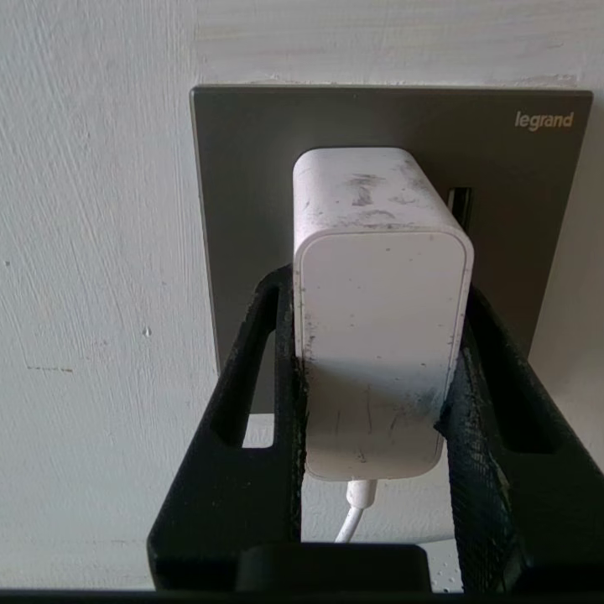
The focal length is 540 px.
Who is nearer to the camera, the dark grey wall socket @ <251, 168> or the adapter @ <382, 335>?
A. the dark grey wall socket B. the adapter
B
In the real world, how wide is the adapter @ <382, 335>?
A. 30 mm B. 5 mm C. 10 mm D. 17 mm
A
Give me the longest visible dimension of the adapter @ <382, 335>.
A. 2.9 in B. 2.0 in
A
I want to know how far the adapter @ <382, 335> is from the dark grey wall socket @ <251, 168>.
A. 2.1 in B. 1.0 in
A
